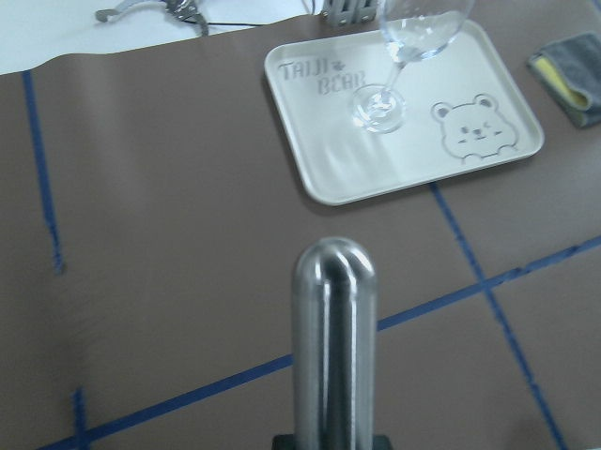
Of the surface at (x=7, y=143) and the surface at (x=27, y=357), the shallower in depth is the surface at (x=27, y=357).
The surface at (x=458, y=402) is at a depth of 16.3 inches.
The camera sees the surface at (x=158, y=176) at a depth of 18.3 inches.
Along the camera's viewing axis, the surface at (x=354, y=46) is 22.5 inches out.
